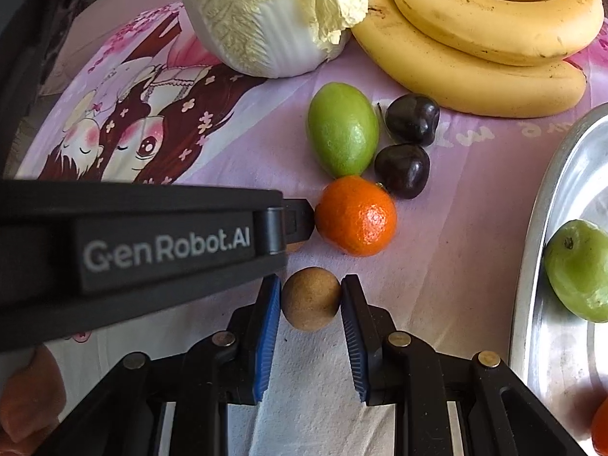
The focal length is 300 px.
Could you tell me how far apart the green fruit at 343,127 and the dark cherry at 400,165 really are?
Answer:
That's roughly 33 mm.
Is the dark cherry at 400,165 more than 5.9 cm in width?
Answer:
No.
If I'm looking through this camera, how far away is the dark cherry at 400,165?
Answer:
Close to 139 mm.
